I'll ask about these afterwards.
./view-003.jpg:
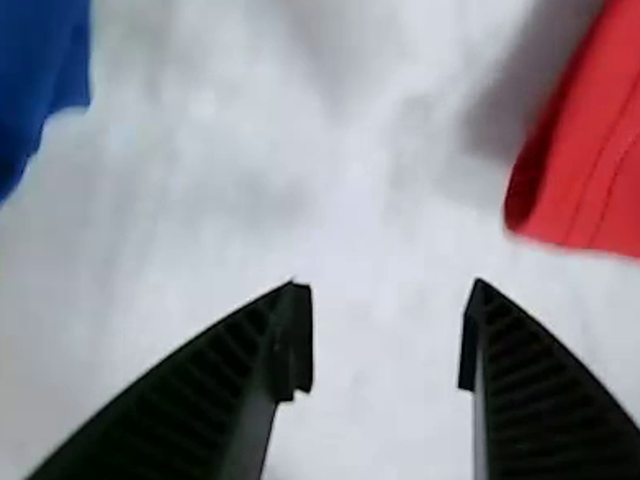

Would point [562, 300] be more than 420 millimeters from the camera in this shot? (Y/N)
N
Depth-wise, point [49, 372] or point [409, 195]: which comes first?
point [409, 195]
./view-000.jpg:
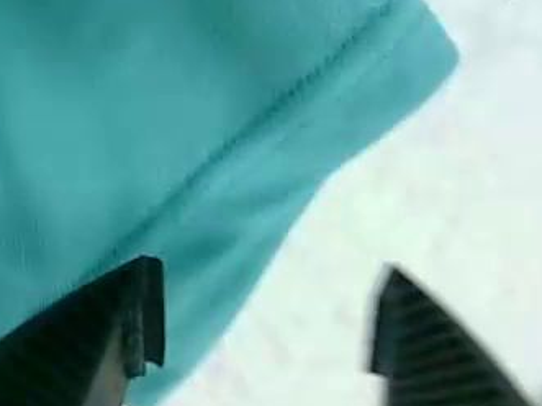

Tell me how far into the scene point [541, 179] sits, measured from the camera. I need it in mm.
184
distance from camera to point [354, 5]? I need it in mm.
155
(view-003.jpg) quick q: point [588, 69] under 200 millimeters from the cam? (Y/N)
Y
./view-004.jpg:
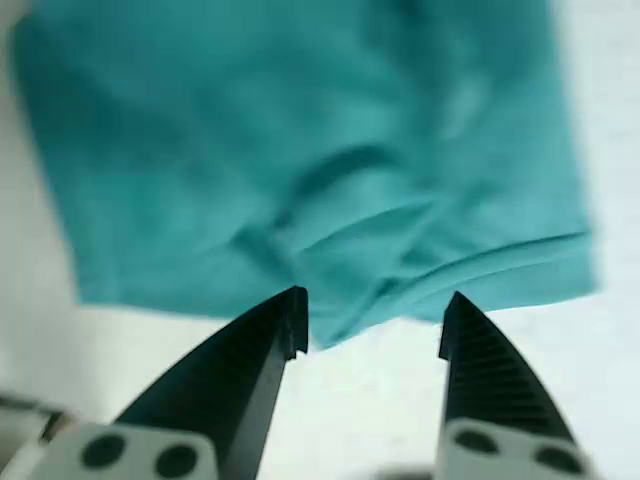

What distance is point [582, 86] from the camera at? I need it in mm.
149
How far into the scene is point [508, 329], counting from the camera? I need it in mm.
196
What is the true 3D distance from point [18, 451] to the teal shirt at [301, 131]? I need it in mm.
226
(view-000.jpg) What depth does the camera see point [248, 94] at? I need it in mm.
164
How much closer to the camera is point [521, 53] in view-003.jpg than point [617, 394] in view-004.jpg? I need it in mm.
75
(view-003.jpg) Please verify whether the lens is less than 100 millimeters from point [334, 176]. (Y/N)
N
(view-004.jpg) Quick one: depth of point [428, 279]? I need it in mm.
177
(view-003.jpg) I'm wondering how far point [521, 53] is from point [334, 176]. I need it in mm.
45
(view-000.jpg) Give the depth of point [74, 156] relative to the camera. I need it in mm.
170
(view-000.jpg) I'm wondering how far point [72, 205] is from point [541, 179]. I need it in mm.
112
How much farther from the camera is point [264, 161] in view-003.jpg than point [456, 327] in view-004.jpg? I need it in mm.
40
